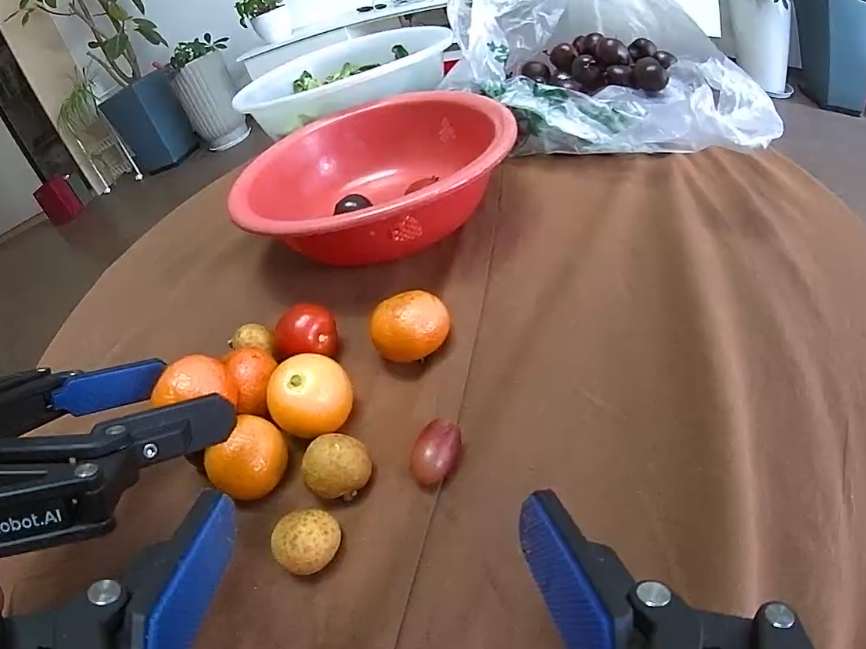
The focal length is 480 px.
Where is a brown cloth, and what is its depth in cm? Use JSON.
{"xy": [688, 346], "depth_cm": 18.3}
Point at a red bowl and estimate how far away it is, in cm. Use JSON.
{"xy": [375, 148], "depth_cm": 36.0}
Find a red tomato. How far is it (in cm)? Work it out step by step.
Location: (305, 328)
Edge pixels: (274, 332), (336, 329)
Size in pixels = sqrt((336 - 274)**2 + (332 - 329)**2) = 62 px
Real size ~ 3.2 cm
Depth = focal length * real size / size in pixels = 480 * 3.2 / 62 = 24.8 cm
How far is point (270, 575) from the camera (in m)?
0.180
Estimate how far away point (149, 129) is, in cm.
207.2
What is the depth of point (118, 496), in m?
0.123
